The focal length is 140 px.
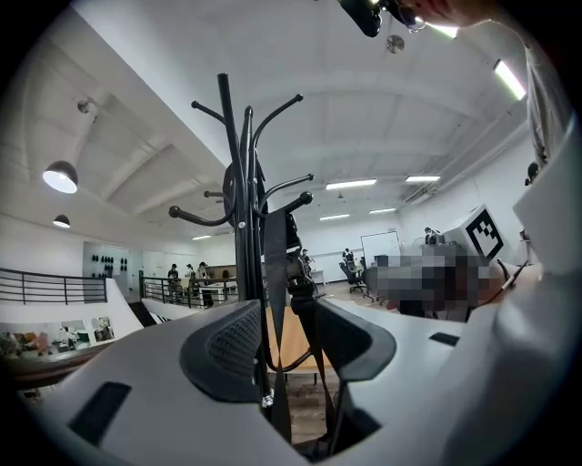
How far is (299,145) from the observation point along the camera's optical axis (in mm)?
2635

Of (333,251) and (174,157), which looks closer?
(174,157)

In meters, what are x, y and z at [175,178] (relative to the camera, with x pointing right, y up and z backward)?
(-2.748, 1.313, -2.651)

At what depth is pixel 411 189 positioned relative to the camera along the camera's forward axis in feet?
14.322

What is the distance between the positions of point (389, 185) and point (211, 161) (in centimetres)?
535.2

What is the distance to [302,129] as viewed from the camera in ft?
7.521

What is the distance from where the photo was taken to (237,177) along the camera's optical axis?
0.705 feet

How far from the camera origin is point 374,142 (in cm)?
254.8

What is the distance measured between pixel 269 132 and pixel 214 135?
175.7 centimetres

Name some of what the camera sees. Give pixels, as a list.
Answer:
- strap [278, 299]

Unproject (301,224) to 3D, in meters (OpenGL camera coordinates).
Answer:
(0.529, 0.364, -5.865)

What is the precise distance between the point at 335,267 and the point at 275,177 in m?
4.074

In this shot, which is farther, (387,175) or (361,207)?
(361,207)

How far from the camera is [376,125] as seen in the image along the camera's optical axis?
2.116 meters

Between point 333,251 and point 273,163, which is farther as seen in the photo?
point 333,251

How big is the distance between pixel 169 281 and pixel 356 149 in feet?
21.679

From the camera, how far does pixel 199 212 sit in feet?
13.870

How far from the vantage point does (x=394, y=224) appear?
5288 mm
